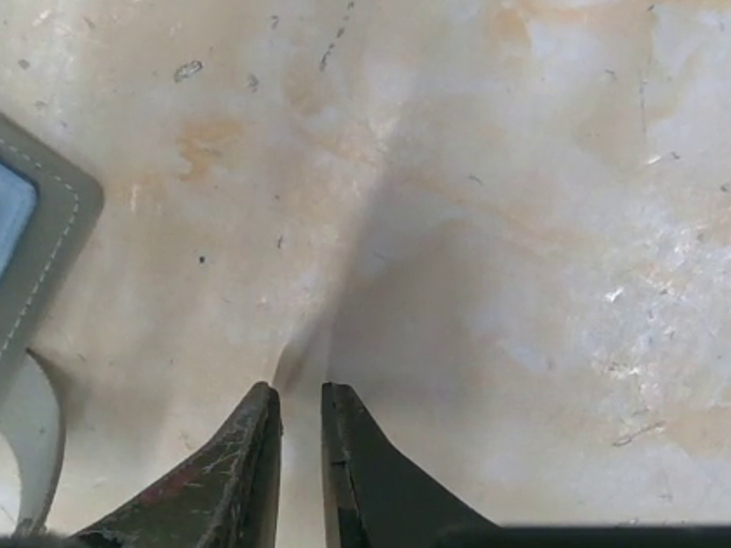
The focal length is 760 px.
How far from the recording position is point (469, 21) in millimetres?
134

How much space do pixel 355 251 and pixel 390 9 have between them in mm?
44

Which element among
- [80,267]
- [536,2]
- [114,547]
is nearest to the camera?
[114,547]

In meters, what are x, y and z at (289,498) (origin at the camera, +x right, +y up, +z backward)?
(-0.016, -0.048, -0.158)

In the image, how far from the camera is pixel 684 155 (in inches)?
5.23

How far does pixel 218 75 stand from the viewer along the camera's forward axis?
14.2 cm

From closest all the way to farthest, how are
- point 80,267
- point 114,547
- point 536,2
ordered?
point 114,547, point 536,2, point 80,267

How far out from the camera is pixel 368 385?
0.15 meters

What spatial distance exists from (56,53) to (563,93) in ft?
0.32

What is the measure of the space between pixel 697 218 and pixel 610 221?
15mm

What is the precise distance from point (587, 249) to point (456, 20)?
47 millimetres

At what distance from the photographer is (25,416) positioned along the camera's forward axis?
0.16 metres

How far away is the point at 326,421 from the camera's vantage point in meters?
0.13

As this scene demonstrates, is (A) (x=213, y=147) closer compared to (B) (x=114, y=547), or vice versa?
(B) (x=114, y=547)

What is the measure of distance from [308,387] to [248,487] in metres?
0.06

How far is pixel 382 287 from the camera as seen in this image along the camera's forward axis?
146mm

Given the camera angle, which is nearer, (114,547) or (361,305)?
(114,547)

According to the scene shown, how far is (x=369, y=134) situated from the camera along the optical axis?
14.0cm

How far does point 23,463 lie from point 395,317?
0.09m

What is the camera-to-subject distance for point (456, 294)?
0.14 meters

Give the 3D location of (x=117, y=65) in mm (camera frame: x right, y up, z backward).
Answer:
(-48, 41, -145)

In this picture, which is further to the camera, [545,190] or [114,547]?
[545,190]

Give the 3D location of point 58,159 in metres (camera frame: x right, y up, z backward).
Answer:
(-0.062, 0.023, -0.148)
